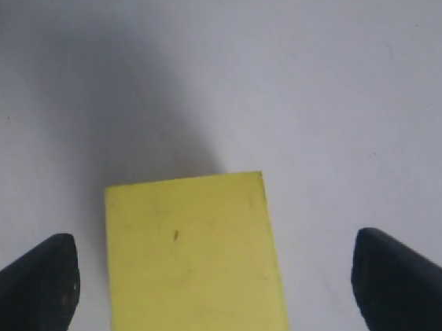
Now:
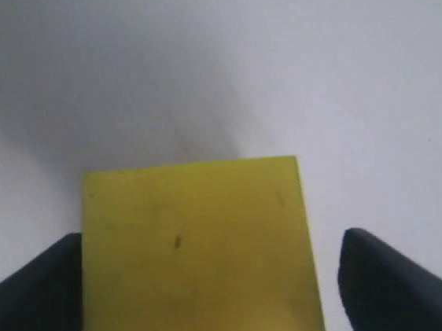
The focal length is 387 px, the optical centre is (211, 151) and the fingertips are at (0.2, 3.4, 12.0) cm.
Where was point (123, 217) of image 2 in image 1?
[135, 219]
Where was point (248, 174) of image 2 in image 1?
[226, 186]
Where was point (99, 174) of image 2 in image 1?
[115, 188]
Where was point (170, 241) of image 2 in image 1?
[170, 235]
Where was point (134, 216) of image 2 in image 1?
[144, 218]
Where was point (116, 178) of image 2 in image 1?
[129, 191]
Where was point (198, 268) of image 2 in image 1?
[191, 254]
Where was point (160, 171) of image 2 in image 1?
[161, 185]
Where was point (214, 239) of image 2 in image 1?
[202, 233]
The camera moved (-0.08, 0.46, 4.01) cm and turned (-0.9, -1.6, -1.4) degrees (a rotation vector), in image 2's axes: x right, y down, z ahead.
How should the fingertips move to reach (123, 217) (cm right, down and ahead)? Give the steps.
In image 1: (135, 219)
Lens distortion: small
With the camera's turn undone = (135, 219) rotated by (0.9, 1.6, 1.4) degrees = (145, 211)
Shift in x = 145 - 123 = 22 px
Pixels from centre = 145 - 211 = -66 px
Depth = (focal length × move right - pixels from centre × move ahead) / shift = (387 × (-0.08) - (-66) × 4.01) / 22 = (-30.96 - (-264.66)) / 22 = 233.7 / 22 = 10.6 cm
Right of the camera = (x - centre x) × depth / focal length = (123 - 211) × 10.6 / 387 = -2.4 cm
Down from the camera = (y - centre y) × depth / focal length = (217 - 151) × 10.6 / 387 = 1.8 cm
From the fingertips = (right, down, depth) - fingertips = (-2.4, 1.8, 10.6) - (0.2, 3.4, 12.0) = (-2.6, -1.6, -1.4) cm
Would closing now pinch that exact spot? no
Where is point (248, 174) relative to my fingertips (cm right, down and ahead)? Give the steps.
In image 1: (226, 186)
Lens distortion: small
With the camera's turn undone = (226, 186) rotated by (0.9, 1.6, 1.4) degrees = (236, 180)
Shift in x = 236 - 248 = -12 px
Pixels from centre = 236 - 211 = 25 px
Depth = (focal length × move right - pixels from centre × move ahead) / shift = (387 × (-0.08) - 25 × 4.01) / (-12) = (-30.96 - 100.25) / (-12) = -131.21 / (-12) = 10.9 cm
Right of the camera = (x - centre x) × depth / focal length = (248 - 211) × 10.9 / 387 = 1.0 cm
Down from the camera = (y - centre y) × depth / focal length = (174 - 151) × 10.9 / 387 = 0.6 cm
From the fingertips = (right, down, depth) - fingertips = (1.0, 0.6, 10.9) - (0.2, 3.4, 12.0) = (0.8, -2.8, -1.1) cm
Would closing now pinch that exact spot? no
